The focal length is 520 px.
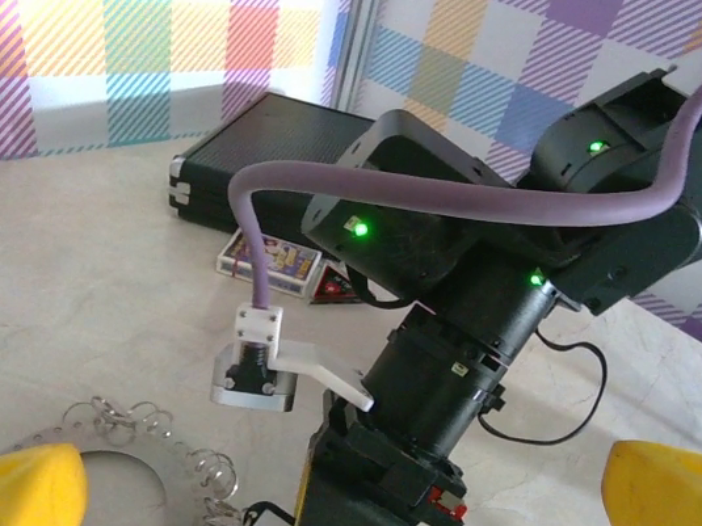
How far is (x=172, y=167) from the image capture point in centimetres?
51.5

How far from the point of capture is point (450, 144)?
23.4 centimetres

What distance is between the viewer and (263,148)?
57.9 cm

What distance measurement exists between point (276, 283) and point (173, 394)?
15.3cm

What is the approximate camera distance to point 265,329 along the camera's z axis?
0.758ft

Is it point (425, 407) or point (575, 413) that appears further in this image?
point (575, 413)

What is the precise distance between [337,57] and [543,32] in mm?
349

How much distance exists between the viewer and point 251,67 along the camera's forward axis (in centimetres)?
78.1

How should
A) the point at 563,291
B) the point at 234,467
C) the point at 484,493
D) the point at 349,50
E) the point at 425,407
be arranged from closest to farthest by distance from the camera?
the point at 563,291, the point at 425,407, the point at 234,467, the point at 484,493, the point at 349,50

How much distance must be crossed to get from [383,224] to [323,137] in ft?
1.494

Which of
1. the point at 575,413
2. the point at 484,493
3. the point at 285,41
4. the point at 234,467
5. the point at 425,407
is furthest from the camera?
the point at 285,41

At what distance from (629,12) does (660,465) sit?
0.712 metres

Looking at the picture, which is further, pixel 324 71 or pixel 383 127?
pixel 324 71

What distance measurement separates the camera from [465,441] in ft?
1.293

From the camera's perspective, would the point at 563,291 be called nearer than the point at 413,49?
Yes

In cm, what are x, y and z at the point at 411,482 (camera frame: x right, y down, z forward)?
(2.5, 9.3, 21.6)

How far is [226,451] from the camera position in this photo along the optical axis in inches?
13.24

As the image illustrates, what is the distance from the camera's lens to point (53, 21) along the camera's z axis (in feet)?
1.819

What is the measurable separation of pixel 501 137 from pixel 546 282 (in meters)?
0.601

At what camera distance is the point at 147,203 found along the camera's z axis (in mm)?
557

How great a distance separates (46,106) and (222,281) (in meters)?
0.327

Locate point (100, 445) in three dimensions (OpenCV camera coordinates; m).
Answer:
(-0.159, 0.116, 0.318)

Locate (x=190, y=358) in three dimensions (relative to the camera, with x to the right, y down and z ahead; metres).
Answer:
(-0.124, 0.074, 0.394)
